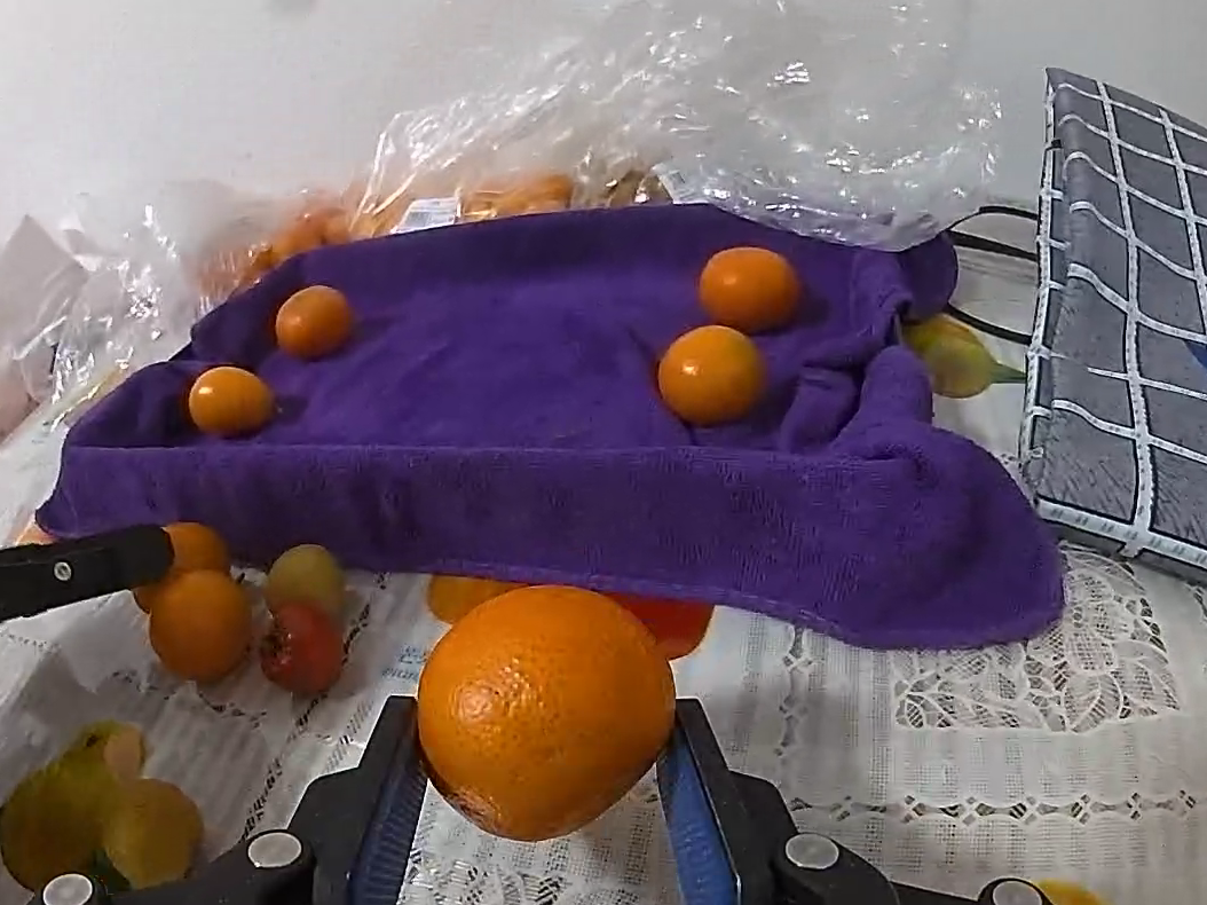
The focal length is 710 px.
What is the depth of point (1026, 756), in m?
0.12
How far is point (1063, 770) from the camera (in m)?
0.12
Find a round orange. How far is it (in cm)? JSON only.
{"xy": [544, 695], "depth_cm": 9.8}
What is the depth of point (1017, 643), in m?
0.14
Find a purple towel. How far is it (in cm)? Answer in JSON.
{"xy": [487, 426], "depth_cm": 25.5}
